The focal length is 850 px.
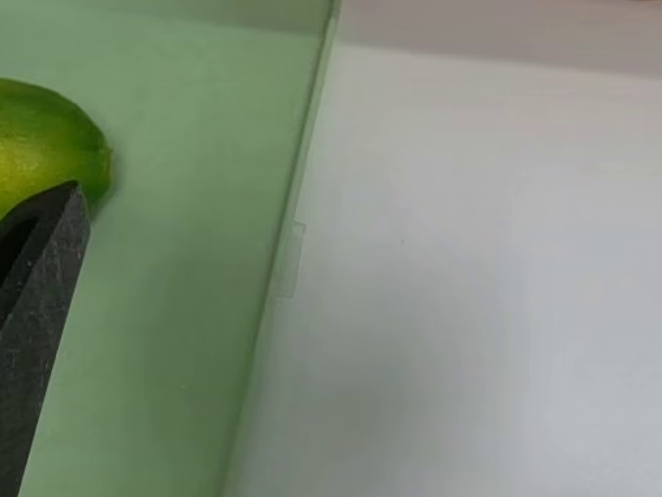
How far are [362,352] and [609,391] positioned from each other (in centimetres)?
8.8

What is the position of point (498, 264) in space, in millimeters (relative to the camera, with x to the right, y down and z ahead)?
(63, 6, 319)

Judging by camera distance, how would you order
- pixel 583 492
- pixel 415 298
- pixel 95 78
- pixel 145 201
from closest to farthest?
1. pixel 583 492
2. pixel 415 298
3. pixel 145 201
4. pixel 95 78

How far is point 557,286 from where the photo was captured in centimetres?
31.4

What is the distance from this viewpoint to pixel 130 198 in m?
0.341

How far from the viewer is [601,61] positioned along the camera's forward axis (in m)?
0.350

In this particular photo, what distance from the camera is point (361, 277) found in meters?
0.322

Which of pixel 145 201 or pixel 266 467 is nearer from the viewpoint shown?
pixel 266 467

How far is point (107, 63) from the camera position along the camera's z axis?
0.367m

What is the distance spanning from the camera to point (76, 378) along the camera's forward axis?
314 mm

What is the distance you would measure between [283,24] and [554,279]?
15.9 centimetres

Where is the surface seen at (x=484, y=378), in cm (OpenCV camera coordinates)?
(5.5, 4.7, 30.3)

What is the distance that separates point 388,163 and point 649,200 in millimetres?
102

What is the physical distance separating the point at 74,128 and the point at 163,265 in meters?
0.063

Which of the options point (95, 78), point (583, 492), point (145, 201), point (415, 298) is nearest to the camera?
point (583, 492)

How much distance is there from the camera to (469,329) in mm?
311

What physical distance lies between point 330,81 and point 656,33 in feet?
0.455

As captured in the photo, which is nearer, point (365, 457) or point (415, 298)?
point (365, 457)

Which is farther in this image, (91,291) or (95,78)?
(95,78)

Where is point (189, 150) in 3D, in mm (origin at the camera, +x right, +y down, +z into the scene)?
(-58, -40, 347)

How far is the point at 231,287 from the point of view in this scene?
32.2 cm

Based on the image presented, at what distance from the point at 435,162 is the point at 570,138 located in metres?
0.055

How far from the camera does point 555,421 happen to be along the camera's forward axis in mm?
295
